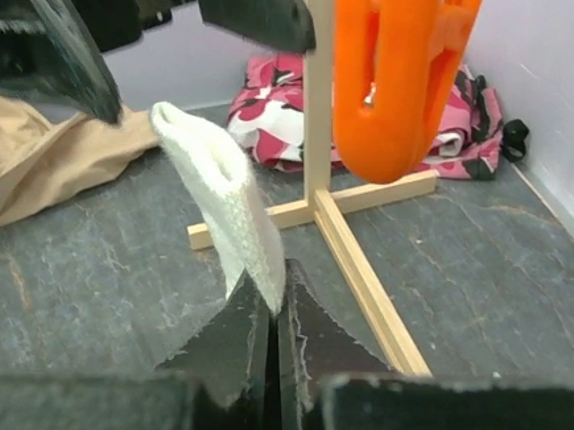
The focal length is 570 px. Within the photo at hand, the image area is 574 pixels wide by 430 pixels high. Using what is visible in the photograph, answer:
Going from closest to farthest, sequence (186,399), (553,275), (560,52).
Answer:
(186,399)
(553,275)
(560,52)

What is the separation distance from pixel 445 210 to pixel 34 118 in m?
0.504

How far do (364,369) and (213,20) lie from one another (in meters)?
0.170

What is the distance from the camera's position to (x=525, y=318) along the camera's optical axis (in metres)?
0.505

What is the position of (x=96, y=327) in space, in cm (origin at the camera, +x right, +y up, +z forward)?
(-17.0, -10.1, 51.1)

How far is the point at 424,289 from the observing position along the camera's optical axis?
53.3 cm

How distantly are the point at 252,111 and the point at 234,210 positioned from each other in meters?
0.583

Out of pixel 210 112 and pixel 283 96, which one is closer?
pixel 283 96

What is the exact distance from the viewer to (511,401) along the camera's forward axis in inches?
1.33

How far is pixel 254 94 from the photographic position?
0.738 m

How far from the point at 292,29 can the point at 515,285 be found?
0.433 meters

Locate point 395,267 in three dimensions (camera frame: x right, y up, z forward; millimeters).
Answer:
(104, -50, 553)

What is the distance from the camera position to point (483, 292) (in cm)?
52.7

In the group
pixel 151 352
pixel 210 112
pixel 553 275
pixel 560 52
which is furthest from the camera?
pixel 210 112

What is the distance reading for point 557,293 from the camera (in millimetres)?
523

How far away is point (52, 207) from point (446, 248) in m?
0.425

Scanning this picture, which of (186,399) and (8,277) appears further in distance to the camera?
(8,277)

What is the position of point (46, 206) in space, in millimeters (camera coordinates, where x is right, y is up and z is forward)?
(-263, 10, 621)

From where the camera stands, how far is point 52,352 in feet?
1.617

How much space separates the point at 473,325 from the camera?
50.2cm

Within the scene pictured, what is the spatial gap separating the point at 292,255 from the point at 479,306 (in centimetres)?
18.1

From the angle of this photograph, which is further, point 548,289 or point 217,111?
point 217,111

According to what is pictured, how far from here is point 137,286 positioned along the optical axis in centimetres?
54.4
